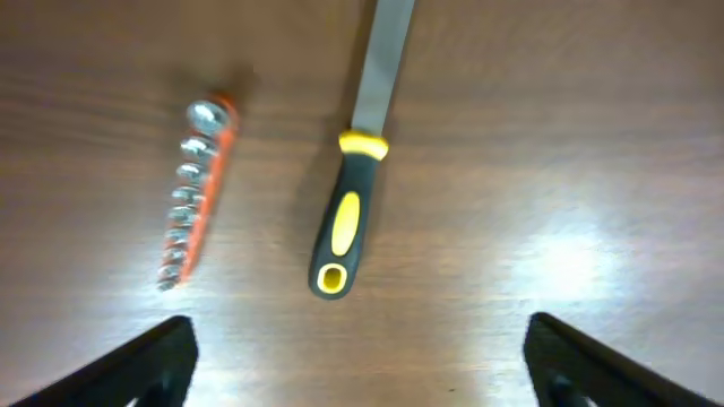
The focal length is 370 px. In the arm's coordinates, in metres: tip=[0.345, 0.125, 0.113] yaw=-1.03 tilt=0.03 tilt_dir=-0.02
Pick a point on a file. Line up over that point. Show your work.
File: pixel (352, 215)
Spot straight below the gripper: (358, 181)
Offset right in the picture ≈ -0.004 m
Offset up in the picture ≈ -0.018 m
Picture right, in the arm's axes = (cos(yaw), sin(yaw)) = (cos(-1.03), sin(-1.03)) = (0.515, -0.857)
Picture up, in the arm's axes = (-sin(yaw), cos(yaw)) = (0.857, 0.515)
Move = offset right × picture right + offset up × picture up = -0.004 × (0.515, -0.857) + (-0.018) × (0.857, 0.515) = (-0.017, -0.006) m
New position = tip + move = (0.345, 0.125) + (-0.017, -0.006) = (0.328, 0.119) m
Distance to move = √((-0.017)² + (-0.006)²) = 0.018 m
Lined up before moving (within 0.02 m)? 0.018 < 0.02, so yes
